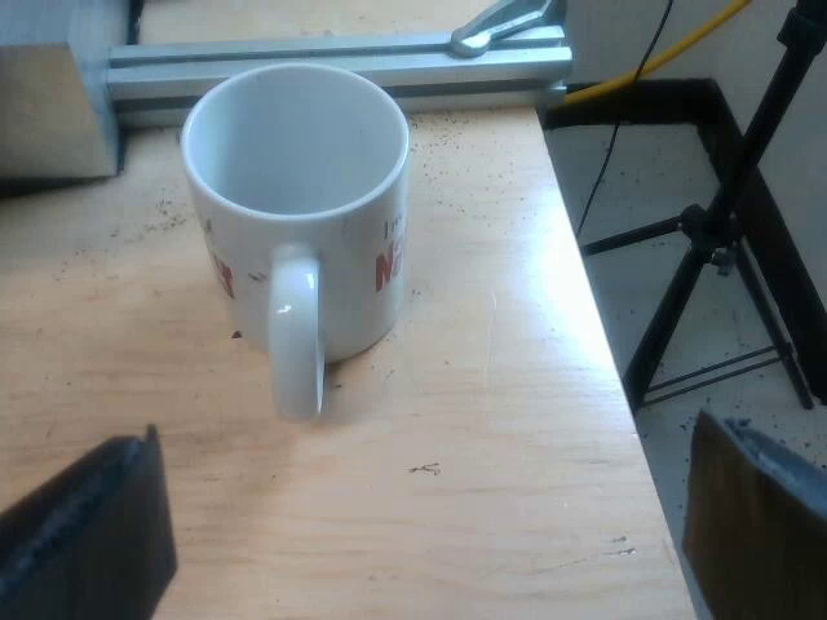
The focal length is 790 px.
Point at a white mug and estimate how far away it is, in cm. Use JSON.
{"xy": [297, 194], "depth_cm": 35.9}
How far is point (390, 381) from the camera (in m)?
0.338
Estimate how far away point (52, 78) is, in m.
0.347
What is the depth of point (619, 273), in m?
1.341
